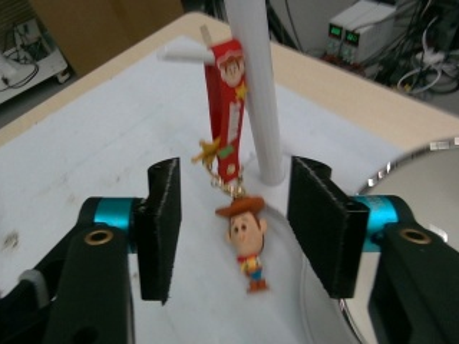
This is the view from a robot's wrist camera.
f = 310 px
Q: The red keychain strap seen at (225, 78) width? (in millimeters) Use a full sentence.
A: A grasp on the red keychain strap seen at (225, 78) requires a jaw opening of about 20 millimeters.
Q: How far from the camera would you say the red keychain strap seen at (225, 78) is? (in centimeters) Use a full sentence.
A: Relative to the camera, the red keychain strap seen at (225, 78) sits at a depth of 17.3 centimeters.
